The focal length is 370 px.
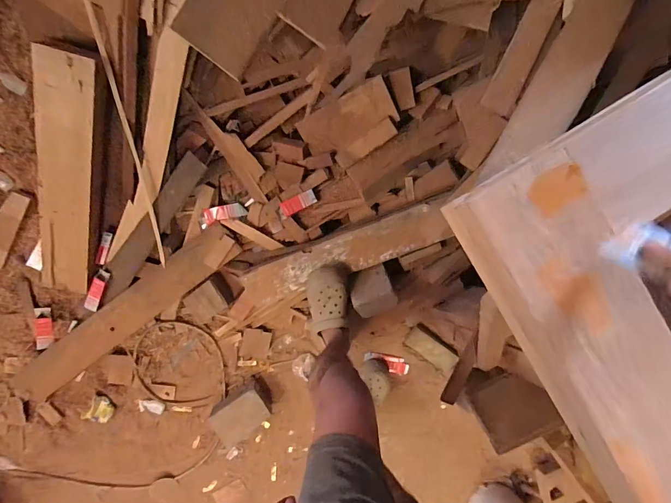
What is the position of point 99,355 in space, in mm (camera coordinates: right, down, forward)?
(-746, 328, 1162)

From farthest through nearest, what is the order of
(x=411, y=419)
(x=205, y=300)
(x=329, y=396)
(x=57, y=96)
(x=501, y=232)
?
(x=411, y=419) → (x=205, y=300) → (x=57, y=96) → (x=329, y=396) → (x=501, y=232)

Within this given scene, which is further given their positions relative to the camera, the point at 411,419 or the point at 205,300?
the point at 411,419

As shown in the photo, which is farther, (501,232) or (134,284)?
(134,284)

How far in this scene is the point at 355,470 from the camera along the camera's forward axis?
482 millimetres

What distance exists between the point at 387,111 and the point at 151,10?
0.56 m

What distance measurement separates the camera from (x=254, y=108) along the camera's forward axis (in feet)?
3.40

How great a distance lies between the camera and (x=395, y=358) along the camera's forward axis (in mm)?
1203

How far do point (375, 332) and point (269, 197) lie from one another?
1.788ft

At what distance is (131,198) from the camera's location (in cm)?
106.1

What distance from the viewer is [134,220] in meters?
1.05

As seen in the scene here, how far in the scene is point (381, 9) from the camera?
2.791 feet

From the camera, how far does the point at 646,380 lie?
332 mm

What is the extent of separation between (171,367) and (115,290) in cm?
29.8

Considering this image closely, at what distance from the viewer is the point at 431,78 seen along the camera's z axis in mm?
950

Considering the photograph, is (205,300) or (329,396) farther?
(205,300)

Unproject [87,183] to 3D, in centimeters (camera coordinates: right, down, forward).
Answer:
(-63.8, -17.6, 94.4)

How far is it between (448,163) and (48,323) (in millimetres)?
1267

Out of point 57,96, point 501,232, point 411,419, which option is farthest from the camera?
point 411,419

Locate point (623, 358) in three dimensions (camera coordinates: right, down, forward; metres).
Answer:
(0.256, 0.095, 0.326)

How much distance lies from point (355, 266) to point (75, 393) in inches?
37.96

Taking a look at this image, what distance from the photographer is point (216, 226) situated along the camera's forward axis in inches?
42.62

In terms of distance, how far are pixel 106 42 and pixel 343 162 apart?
0.61m
